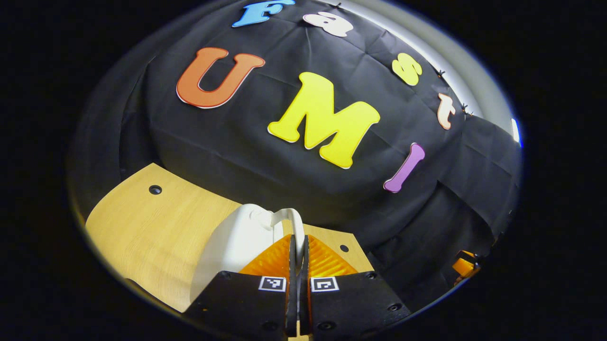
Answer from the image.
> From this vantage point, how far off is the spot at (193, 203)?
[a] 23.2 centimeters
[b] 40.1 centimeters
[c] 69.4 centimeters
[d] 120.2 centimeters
b
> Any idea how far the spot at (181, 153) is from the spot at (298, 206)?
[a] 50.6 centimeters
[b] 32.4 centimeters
a
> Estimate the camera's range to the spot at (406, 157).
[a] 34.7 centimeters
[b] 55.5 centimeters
b
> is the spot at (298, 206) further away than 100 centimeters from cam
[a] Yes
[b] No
b
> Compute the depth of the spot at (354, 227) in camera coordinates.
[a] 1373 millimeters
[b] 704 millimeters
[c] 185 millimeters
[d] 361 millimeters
b
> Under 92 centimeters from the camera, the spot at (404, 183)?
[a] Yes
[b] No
a
